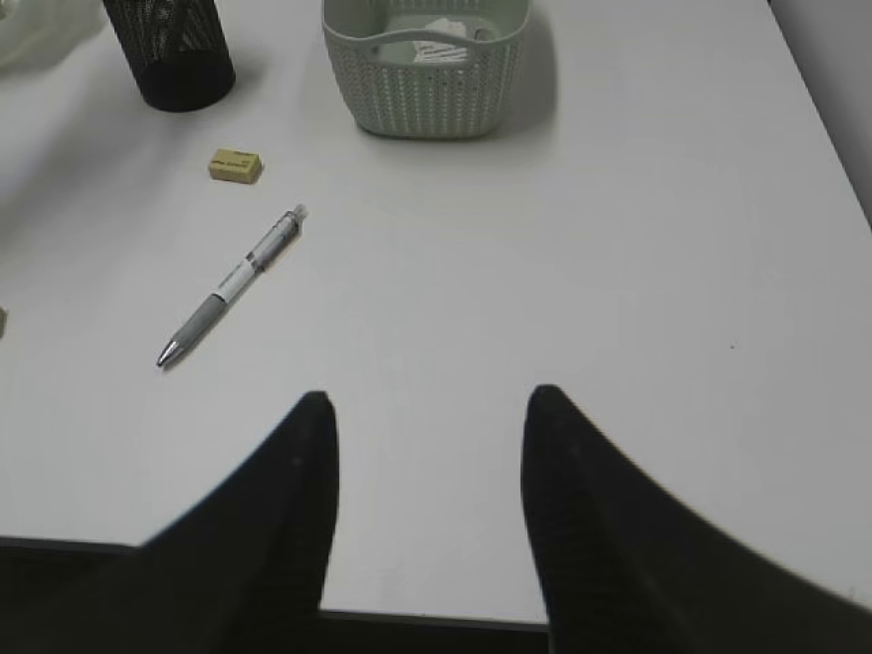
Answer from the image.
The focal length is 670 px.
Lining my fingers up with the eraser at pixel (228, 166) takes a sideways move of 14cm left.
From the lens, the eraser at pixel (228, 166) is about 49cm away.
Measured along the approach axis, the fingertips are short of the basket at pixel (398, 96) by 40cm.
